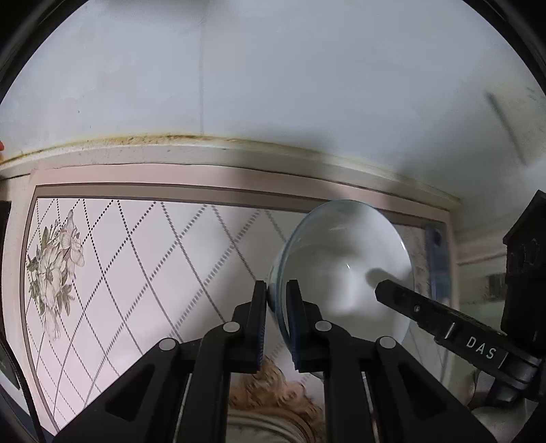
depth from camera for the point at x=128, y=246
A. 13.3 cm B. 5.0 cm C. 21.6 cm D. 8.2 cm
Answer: C. 21.6 cm
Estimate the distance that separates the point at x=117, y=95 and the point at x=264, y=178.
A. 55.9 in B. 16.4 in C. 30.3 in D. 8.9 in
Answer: D. 8.9 in
